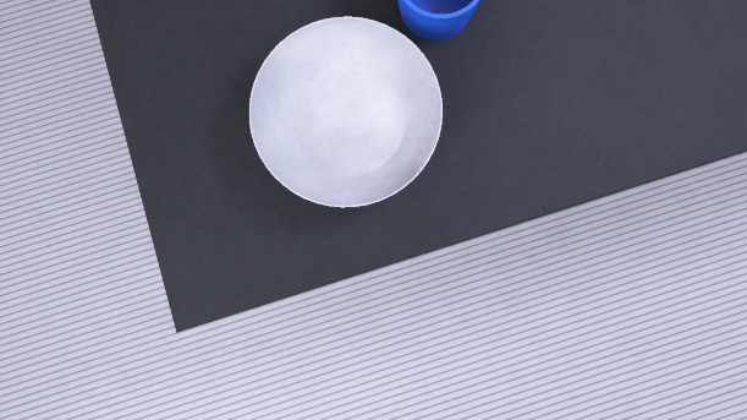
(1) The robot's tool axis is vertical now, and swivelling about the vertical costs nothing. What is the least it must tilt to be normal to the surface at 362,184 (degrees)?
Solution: 48 degrees.
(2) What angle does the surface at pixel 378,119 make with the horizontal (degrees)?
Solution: 0 degrees.
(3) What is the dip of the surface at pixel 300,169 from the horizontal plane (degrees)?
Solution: 50 degrees.
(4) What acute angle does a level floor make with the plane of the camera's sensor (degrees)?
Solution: 4 degrees.
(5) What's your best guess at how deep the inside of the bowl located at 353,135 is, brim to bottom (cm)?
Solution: 5.6 centimetres.
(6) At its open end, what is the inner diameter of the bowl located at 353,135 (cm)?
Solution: 18.5 centimetres.
